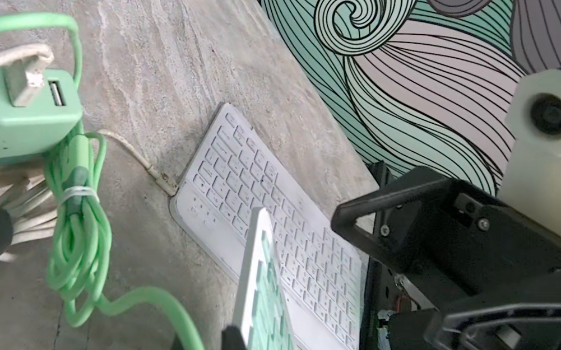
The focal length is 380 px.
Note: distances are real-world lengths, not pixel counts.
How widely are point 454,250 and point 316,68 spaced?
0.45 m

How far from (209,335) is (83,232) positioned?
0.15m

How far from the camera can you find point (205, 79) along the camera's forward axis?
375 millimetres

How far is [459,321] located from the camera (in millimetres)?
183

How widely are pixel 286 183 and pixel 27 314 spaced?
0.914ft

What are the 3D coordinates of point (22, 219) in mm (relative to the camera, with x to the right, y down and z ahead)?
(-121, 20, 162)

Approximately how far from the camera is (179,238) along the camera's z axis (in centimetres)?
28.0

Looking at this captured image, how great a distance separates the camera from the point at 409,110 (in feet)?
2.16

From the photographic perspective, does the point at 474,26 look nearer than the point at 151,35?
No

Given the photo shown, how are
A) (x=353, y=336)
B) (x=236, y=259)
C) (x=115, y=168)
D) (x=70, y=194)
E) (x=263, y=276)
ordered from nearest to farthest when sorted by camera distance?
1. (x=70, y=194)
2. (x=263, y=276)
3. (x=115, y=168)
4. (x=236, y=259)
5. (x=353, y=336)

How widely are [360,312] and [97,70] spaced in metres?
0.35

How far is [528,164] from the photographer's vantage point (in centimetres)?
23.1

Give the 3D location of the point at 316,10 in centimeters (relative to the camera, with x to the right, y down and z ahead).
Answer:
(5.5, -24.9, 60.6)

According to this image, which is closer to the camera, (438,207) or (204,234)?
(438,207)

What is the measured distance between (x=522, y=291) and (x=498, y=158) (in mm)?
533

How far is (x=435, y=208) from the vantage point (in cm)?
25.9

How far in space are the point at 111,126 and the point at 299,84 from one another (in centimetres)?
34.4

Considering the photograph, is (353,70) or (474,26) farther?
(353,70)

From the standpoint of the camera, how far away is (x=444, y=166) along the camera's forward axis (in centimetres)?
69.6

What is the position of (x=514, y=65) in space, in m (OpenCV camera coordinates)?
(0.322, -0.150, 0.591)

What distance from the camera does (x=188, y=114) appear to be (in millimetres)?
335

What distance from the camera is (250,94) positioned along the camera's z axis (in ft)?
1.44

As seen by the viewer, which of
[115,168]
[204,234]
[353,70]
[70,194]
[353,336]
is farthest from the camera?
[353,70]
